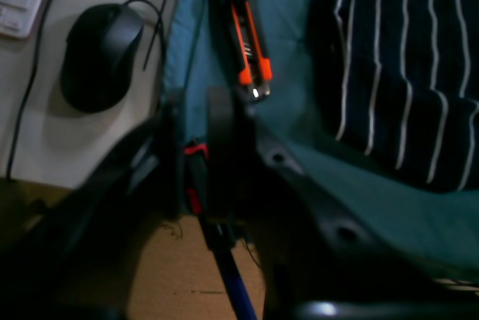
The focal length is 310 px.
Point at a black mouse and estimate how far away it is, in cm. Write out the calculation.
Location: (104, 37)
Opposite edges: (87, 112), (111, 4)
Apparent size = sqrt((111 - 87)^2 + (112 - 4)^2) = 111 px
Actual size ≈ 10.2 cm
Depth = focal length * actual size / apparent size = 310 * 10.2 / 111 = 28.5 cm
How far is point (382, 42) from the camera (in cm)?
28.9
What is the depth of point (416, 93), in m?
0.277
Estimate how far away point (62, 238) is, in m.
0.060
